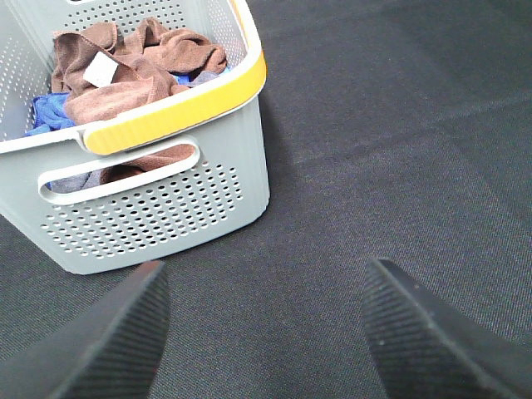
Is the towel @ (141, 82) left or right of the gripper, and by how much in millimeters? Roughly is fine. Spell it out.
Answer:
left: one hundred twenty-nine millimetres
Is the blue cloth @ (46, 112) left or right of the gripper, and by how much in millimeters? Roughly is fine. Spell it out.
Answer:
left: two hundred forty-five millimetres
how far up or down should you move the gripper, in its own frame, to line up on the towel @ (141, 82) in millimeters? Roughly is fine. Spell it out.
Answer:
up: thirteen millimetres
